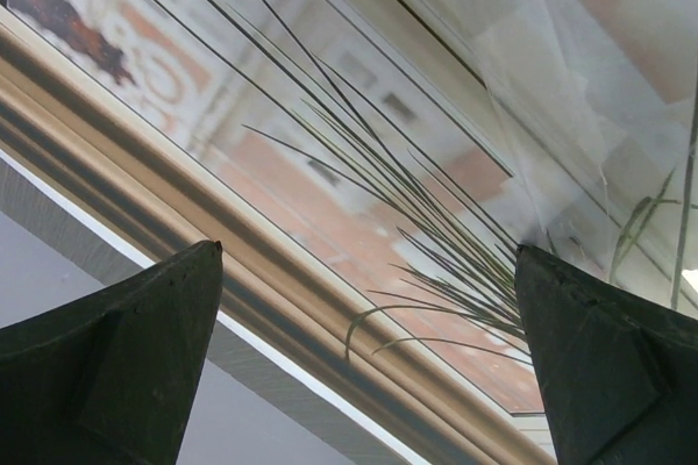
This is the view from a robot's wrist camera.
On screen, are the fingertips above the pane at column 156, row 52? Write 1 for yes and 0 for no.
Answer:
0.
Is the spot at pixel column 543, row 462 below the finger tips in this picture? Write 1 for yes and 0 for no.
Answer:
1.
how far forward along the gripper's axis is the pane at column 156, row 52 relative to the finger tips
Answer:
That'd be 1.9 in.
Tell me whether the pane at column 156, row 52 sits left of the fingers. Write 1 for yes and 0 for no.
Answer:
1
